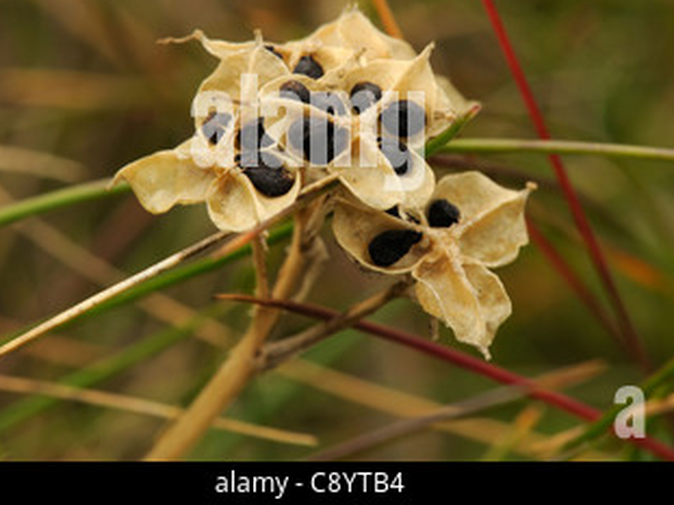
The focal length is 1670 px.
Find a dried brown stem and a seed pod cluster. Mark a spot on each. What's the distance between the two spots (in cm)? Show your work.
Dried brown stem: pixel (237, 356), depth ≈ 9.5 cm
Seed pod cluster: pixel (354, 144), depth ≈ 8.5 cm
Offset in the image plane ≈ 1.4 cm
Depth offset = 9.5 - 8.5 = 1.0 cm
Total distance = sqrt(offset in the image plane^2 + depth offset^2) = sqrt(1.4^2 + 1.0^2) = 1.7 cm
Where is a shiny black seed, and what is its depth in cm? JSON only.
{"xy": [317, 139], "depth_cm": 8.4}
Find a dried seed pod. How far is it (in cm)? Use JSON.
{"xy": [213, 185], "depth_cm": 8.6}
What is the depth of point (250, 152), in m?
0.09
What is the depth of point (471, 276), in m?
0.09
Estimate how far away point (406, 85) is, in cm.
8.9
